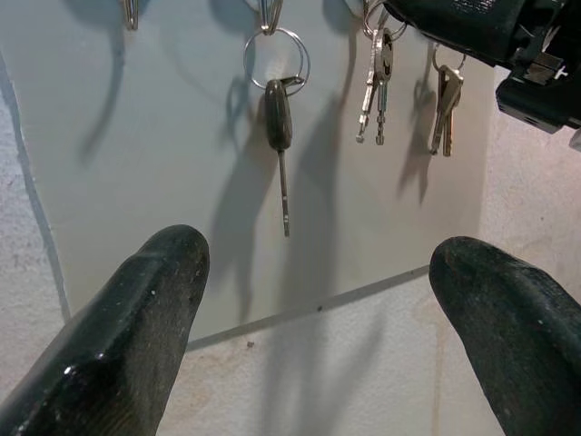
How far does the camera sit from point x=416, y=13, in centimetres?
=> about 14.3cm
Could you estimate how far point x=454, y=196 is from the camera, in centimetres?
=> about 27.9cm
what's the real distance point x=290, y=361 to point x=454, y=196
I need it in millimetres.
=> about 170mm
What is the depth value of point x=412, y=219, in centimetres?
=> about 26.3cm
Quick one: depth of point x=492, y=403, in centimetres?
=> about 7.7cm
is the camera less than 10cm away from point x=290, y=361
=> no
